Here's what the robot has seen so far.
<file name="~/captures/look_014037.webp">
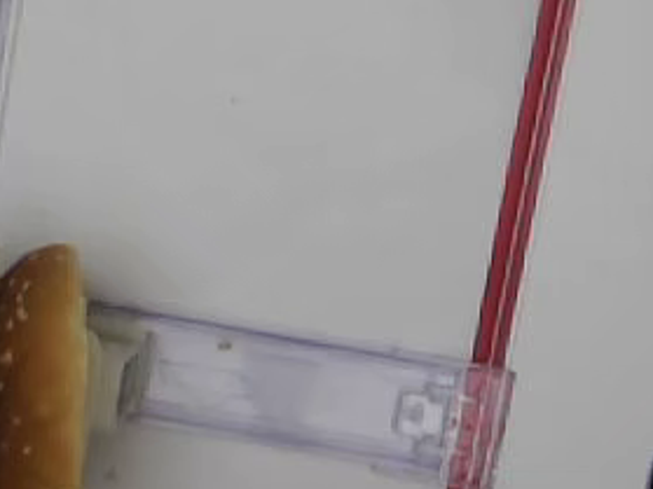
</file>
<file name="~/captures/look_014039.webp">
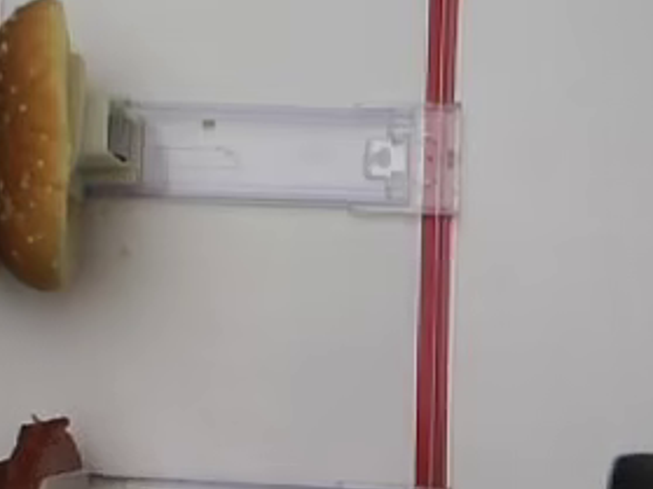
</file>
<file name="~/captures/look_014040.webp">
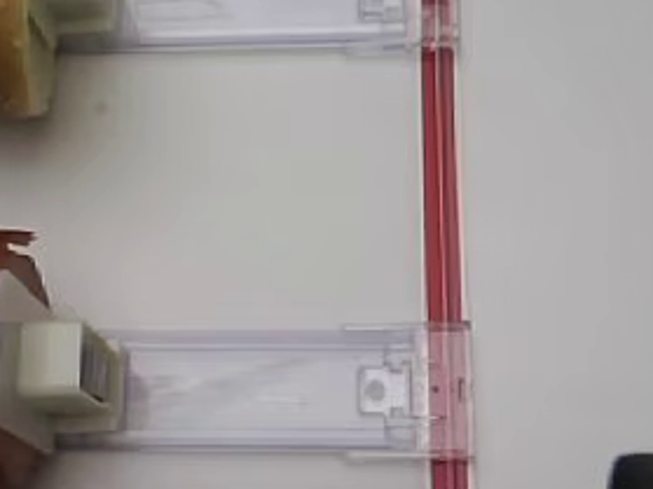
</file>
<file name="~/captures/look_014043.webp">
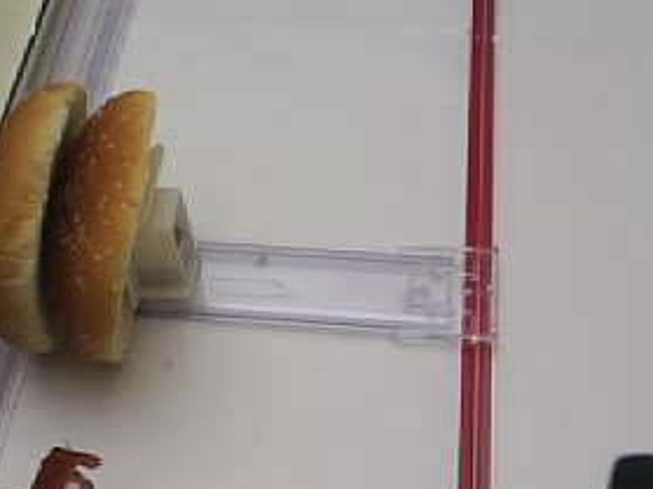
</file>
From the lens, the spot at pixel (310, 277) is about 42.0 cm away.
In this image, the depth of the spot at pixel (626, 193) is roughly 44.1 cm.
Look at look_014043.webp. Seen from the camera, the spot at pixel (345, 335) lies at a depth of 40.5 cm.
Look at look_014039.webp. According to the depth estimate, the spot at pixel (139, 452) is 38.0 cm from the camera.
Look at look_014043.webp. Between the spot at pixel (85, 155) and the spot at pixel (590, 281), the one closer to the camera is the spot at pixel (85, 155).
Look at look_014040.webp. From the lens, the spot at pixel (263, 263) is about 34.0 cm away.
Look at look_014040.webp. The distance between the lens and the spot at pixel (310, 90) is 35.8 cm.
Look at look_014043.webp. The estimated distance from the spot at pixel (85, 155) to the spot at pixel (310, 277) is 10.1 cm.
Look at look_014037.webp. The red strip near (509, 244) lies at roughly 34.8 cm from the camera.
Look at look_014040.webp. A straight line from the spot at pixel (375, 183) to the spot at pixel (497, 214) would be 3.7 cm long.
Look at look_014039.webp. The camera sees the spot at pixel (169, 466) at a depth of 37.9 cm.
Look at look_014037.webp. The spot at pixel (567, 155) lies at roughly 34.6 cm from the camera.
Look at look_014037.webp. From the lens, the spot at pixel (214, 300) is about 34.6 cm away.
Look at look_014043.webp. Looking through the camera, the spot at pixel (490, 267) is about 42.1 cm away.
